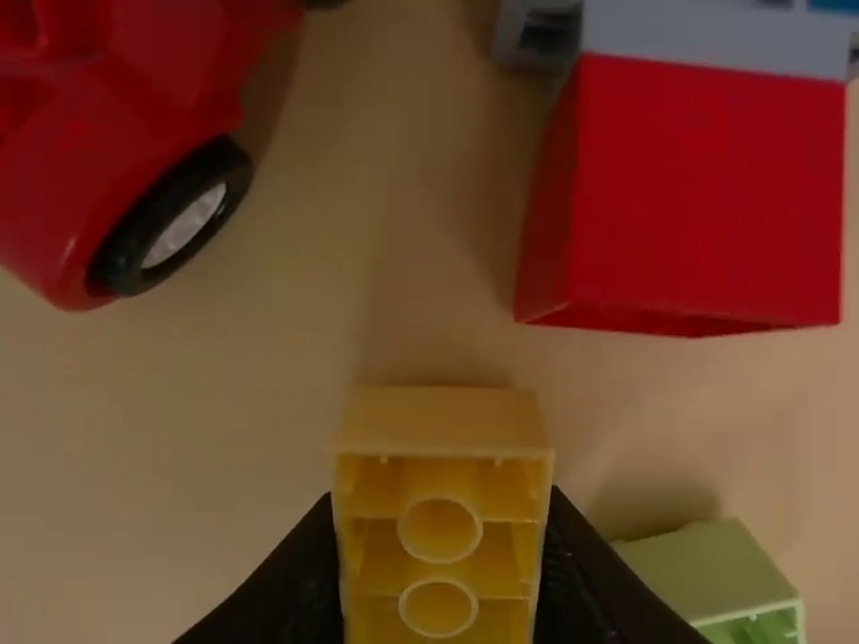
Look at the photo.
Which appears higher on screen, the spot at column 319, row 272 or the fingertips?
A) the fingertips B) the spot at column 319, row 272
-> B
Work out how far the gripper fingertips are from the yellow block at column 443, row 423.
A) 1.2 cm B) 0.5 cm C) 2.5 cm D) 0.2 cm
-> C
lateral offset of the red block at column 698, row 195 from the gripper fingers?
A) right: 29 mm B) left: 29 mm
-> A
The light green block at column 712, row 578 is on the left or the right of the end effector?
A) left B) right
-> B
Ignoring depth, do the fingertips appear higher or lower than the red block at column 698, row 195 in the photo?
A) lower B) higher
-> A
